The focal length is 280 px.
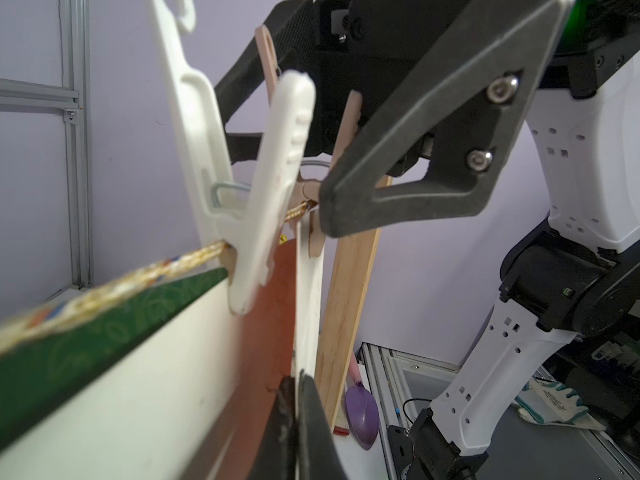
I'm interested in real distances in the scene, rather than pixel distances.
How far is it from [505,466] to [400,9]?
28.95 inches

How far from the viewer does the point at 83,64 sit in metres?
0.49

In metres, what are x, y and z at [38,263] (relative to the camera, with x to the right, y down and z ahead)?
(-0.583, 0.046, 0.535)

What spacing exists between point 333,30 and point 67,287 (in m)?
0.81

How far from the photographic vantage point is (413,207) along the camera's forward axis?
9.1 centimetres

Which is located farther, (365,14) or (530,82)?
(365,14)

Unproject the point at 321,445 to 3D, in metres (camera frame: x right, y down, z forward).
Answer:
(0.000, 0.045, 0.065)

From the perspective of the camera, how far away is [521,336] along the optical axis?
32.5 centimetres

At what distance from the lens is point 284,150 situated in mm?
65

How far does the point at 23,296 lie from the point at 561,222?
0.87 meters

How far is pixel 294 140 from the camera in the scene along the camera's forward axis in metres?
0.07

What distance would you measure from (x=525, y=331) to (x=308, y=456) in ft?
1.14

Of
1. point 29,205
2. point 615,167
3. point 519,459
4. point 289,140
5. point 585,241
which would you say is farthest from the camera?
point 519,459

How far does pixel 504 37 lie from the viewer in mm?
71

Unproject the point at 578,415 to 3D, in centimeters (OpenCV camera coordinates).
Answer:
(62.0, 39.7, 72.6)

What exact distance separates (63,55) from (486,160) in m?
0.71

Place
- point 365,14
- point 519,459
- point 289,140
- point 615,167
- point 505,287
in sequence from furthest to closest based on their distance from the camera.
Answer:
point 519,459
point 505,287
point 615,167
point 365,14
point 289,140

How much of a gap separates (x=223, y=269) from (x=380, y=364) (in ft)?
2.32

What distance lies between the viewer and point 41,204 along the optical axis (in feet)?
1.67

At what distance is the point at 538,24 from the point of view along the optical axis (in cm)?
7.3

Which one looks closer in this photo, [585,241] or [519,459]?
[585,241]

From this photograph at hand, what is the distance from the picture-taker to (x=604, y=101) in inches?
7.67

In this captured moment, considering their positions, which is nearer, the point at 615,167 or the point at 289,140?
the point at 289,140
